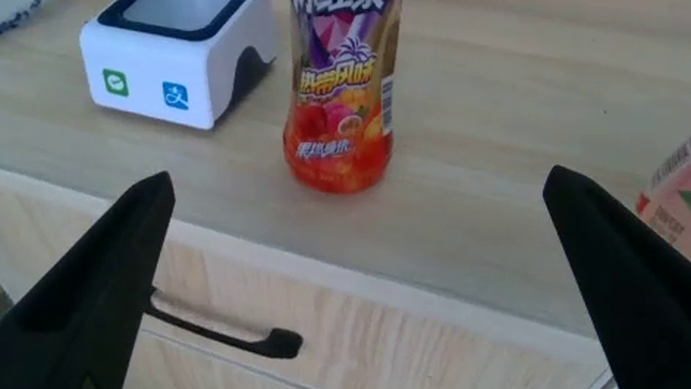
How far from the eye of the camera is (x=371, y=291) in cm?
24.5

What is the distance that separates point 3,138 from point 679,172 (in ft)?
1.300

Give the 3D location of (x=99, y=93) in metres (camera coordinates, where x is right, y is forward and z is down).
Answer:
(-0.167, 0.318, -0.068)

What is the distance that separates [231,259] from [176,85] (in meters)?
0.116

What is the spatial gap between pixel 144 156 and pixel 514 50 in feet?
1.047

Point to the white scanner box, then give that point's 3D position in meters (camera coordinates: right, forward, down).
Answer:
(173, 43), at (-0.104, 0.288, -0.091)

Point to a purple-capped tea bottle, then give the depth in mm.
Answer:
[339, 66], 226 mm

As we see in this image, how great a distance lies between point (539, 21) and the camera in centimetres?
47.2

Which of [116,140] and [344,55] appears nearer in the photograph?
[344,55]

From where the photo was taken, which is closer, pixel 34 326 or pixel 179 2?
pixel 34 326

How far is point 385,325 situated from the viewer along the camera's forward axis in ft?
0.854

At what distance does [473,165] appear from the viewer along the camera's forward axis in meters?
0.306

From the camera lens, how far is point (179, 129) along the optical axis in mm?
319

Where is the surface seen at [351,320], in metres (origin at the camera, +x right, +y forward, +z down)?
(0.003, 0.266, 0.071)

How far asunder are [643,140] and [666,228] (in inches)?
5.07

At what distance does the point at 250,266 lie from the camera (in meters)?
0.264

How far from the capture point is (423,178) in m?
0.294

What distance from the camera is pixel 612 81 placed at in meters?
0.395

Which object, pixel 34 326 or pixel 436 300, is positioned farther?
pixel 436 300
